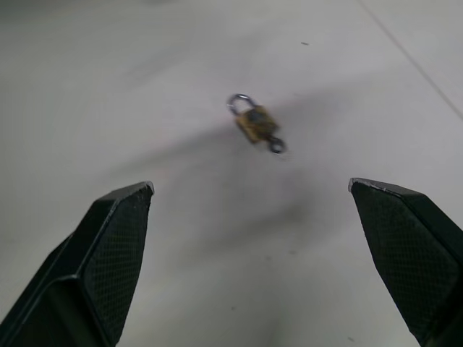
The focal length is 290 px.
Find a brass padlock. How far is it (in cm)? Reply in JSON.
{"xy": [255, 122], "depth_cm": 20.2}
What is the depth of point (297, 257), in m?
0.15
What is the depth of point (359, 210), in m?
0.10
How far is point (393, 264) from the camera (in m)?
0.08
